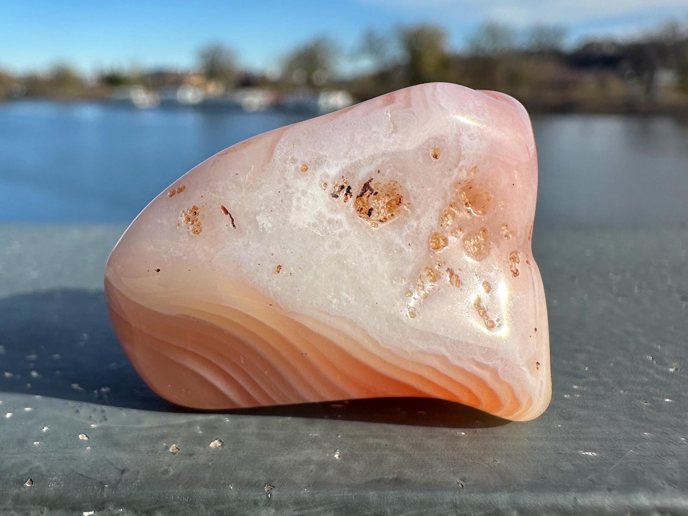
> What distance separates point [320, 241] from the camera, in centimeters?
10.1 cm
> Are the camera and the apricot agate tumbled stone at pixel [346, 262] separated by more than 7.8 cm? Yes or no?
yes
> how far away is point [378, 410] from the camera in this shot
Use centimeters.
10.7 cm
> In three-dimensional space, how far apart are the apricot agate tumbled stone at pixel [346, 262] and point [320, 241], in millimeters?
4 mm
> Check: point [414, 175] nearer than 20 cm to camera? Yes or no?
yes
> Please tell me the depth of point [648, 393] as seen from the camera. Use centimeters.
11.1 cm
